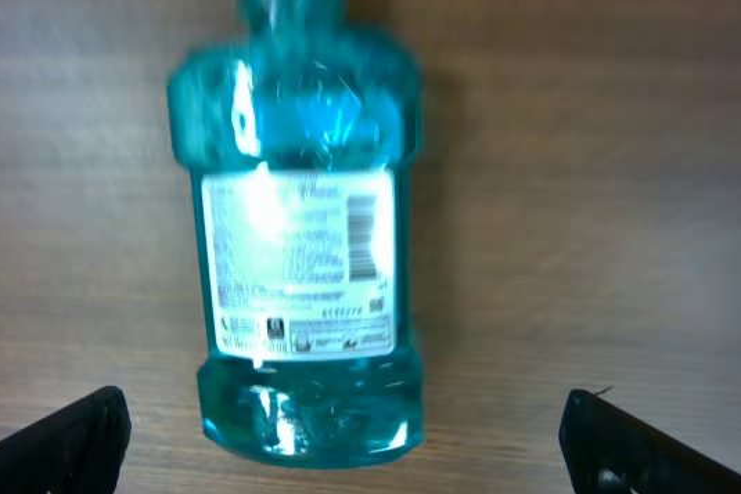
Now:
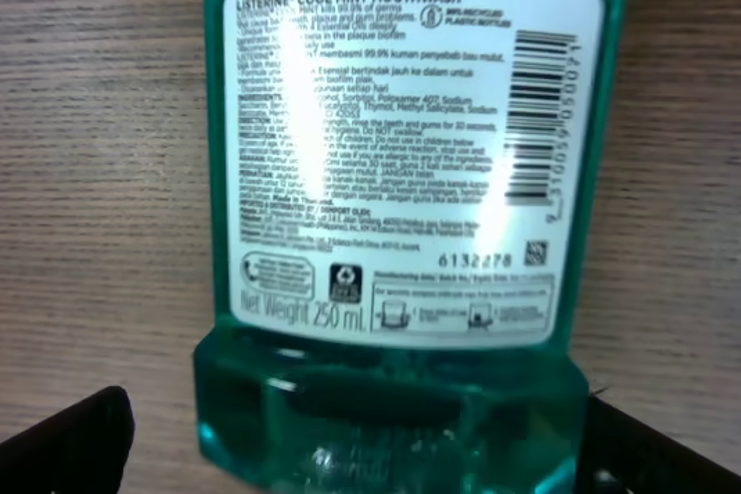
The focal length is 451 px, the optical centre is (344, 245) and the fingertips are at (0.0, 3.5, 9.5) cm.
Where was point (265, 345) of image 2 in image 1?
[236, 365]
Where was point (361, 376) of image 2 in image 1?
[288, 378]
